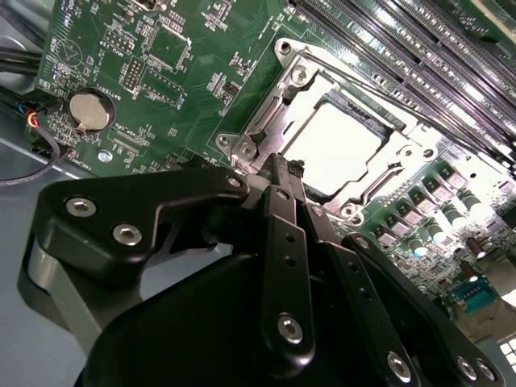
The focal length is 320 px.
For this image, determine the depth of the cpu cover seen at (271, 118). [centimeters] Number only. 15.8
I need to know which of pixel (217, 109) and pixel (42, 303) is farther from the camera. pixel (217, 109)
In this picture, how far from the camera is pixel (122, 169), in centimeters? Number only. 18.7
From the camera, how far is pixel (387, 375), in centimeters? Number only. 6.1
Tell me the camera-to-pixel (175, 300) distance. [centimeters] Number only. 6.8
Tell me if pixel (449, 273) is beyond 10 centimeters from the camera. Yes.
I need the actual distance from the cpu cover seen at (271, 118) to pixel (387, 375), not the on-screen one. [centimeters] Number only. 12.2
